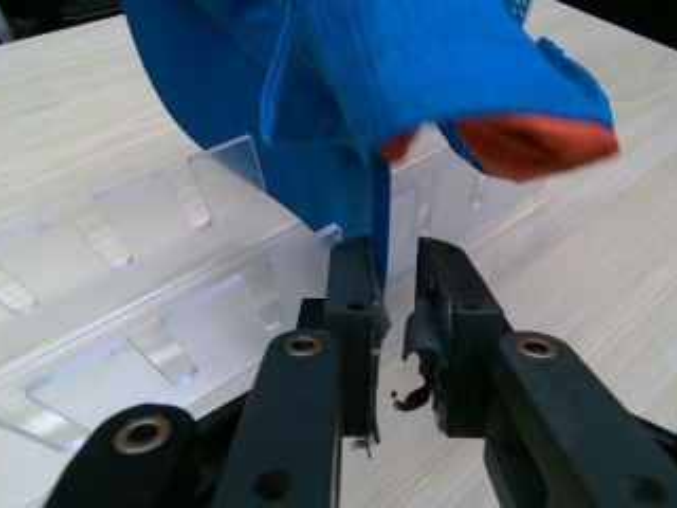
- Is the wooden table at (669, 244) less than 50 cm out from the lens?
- Yes
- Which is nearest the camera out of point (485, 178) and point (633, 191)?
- Point (485, 178)
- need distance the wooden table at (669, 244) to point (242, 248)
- 23.8 cm
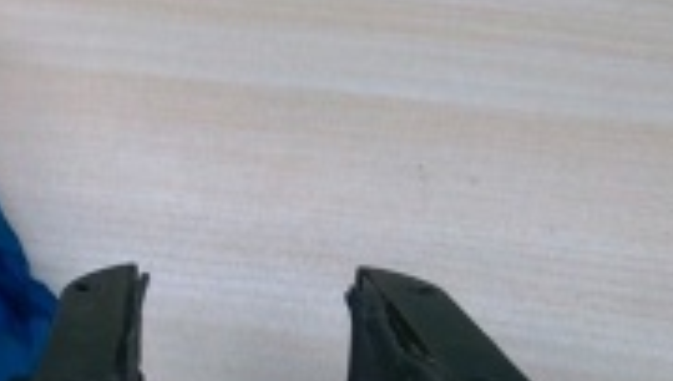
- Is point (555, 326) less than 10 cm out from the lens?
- No
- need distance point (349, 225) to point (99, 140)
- 5.7 cm
